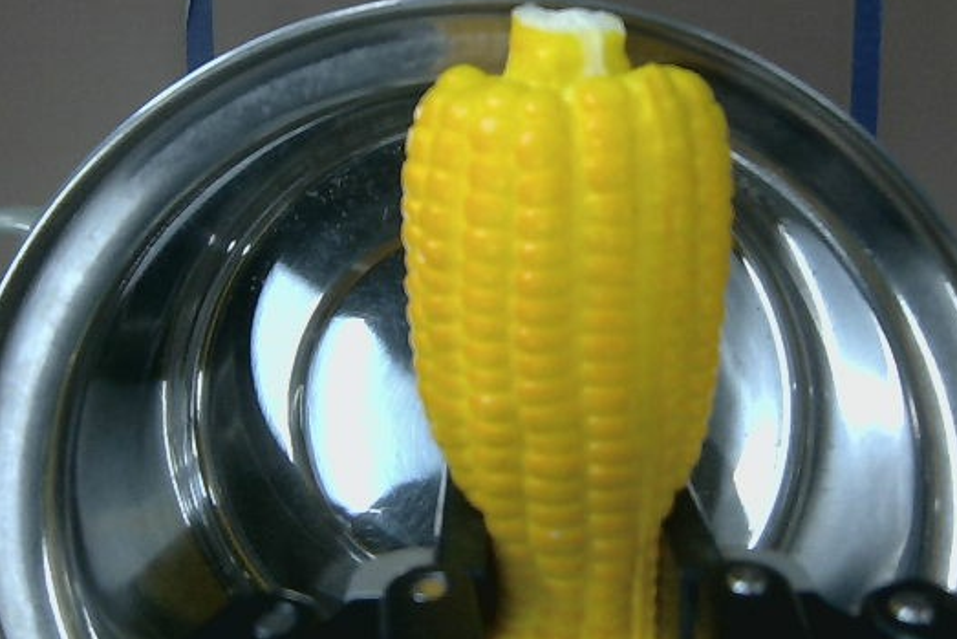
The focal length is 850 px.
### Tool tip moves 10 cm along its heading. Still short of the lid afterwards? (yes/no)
no

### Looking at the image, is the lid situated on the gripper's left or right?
left

